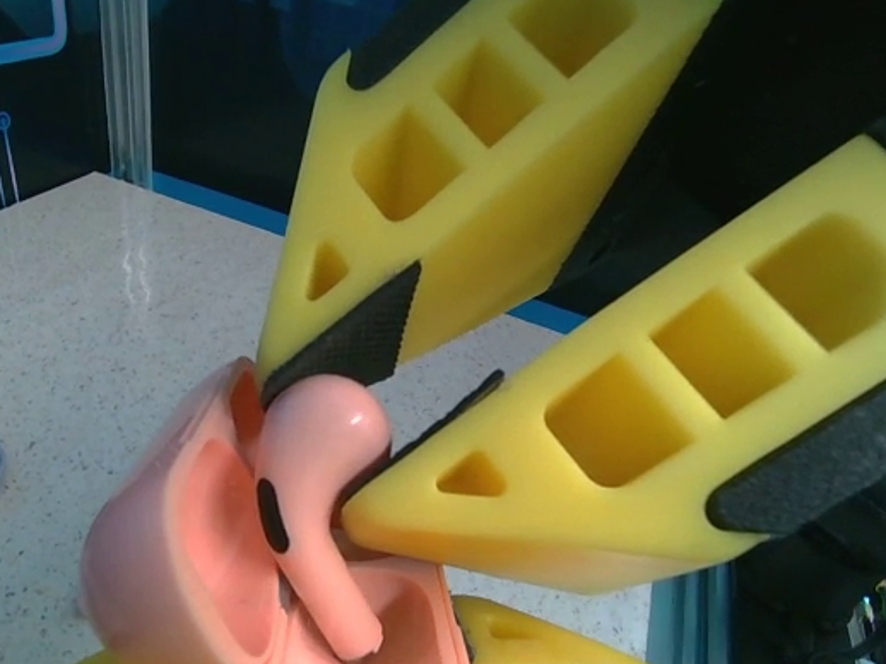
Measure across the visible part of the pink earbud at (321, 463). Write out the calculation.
Actual span ≈ 2.6 cm
Edge pixels: (314, 622), (325, 376)
Apparent span = √((325 − 314)² + (622 − 376)²) = 246 px
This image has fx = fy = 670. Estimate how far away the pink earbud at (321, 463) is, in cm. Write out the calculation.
Depth = focal length × actual span ÷ apparent span = 670 × 2.6 ÷ 246 = 7.1 cm
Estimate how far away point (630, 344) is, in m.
0.063
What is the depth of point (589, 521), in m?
0.062
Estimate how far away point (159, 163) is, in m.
0.863
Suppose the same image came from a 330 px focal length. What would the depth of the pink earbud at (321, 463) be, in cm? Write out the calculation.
Depth = focal length × actual span ÷ apparent span = 330 × 2.6 ÷ 246 = 3.5 cm
